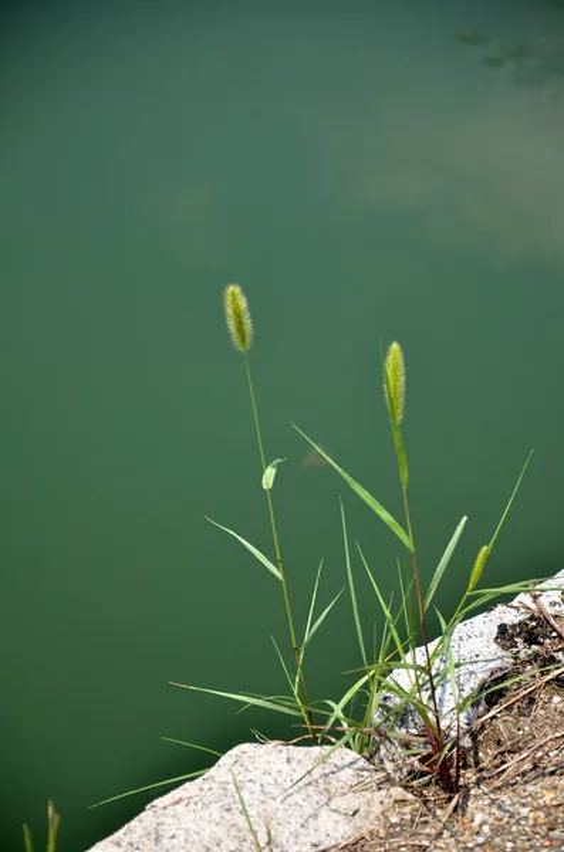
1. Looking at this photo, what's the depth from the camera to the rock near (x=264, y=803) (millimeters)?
984 millimeters
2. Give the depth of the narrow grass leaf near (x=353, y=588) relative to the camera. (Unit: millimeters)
1082 millimeters
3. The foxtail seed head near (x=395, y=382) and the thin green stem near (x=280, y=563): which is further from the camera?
the thin green stem
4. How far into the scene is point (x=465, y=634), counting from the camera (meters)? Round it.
1.12 meters
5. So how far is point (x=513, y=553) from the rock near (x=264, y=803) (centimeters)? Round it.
52 centimeters
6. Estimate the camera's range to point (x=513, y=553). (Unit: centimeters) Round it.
142 centimeters
